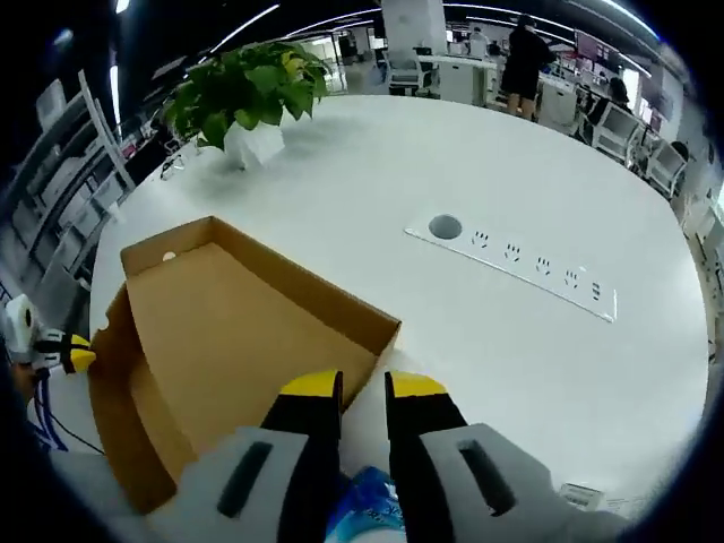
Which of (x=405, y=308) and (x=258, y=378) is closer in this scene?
(x=258, y=378)

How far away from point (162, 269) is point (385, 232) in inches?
12.04

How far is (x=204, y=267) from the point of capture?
25.5 centimetres

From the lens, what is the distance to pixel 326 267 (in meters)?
0.26

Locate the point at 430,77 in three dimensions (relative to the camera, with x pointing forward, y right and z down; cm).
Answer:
(217.4, 83.8, -236.1)

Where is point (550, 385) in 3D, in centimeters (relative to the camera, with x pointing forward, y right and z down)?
(14.4, 16.7, 10.5)

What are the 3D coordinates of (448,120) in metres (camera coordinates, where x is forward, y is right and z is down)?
(0.484, 0.213, -0.366)

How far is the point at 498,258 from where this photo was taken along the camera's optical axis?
23.3cm

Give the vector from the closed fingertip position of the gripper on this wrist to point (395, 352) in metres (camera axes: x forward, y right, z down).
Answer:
(0.068, 0.017, 0.018)

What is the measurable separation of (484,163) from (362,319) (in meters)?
0.35

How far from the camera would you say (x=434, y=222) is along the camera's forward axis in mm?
279

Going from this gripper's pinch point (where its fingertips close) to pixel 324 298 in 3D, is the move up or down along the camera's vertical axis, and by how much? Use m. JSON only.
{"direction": "up", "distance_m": 0.030}

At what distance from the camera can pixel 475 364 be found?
175 mm

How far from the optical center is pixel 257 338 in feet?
0.64

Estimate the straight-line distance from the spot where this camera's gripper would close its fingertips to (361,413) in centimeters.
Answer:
7.5

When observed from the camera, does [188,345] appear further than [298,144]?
No

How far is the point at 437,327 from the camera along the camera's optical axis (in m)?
0.20

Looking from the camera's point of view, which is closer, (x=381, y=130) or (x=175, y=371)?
(x=175, y=371)

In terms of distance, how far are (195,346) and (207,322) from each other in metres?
0.03

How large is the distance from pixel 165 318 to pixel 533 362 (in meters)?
0.38

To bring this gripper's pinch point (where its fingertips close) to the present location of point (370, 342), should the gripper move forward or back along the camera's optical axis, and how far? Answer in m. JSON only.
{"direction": "forward", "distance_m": 0.057}

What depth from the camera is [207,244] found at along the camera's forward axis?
0.963 ft

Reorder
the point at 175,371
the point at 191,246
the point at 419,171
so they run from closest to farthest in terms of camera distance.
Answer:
the point at 175,371
the point at 191,246
the point at 419,171

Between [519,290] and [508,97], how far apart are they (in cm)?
245.3

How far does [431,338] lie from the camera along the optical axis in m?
0.20

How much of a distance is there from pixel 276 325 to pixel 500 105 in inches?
110.06

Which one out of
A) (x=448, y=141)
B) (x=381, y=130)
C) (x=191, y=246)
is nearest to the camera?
(x=191, y=246)
